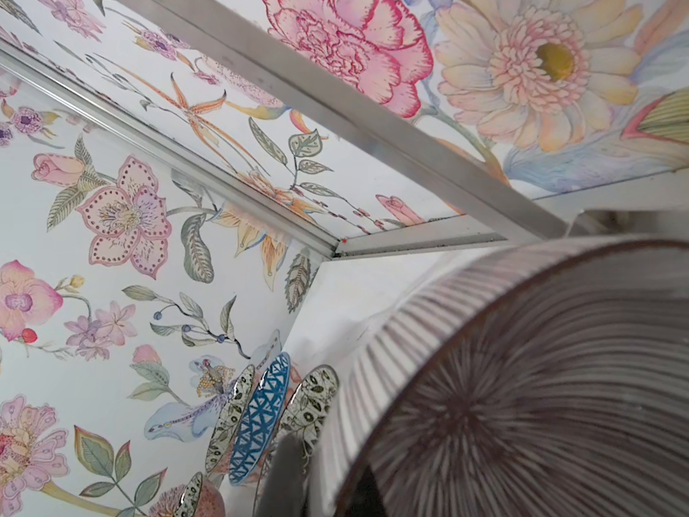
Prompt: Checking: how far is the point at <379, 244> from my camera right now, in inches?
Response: 22.6in

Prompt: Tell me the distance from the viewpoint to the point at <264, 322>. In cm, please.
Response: 74.5cm

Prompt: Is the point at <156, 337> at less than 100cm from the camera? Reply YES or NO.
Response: YES

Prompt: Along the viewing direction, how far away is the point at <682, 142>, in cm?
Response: 22.7cm

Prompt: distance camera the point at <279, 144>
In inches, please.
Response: 19.6in

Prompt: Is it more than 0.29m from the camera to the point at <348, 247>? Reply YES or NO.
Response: YES

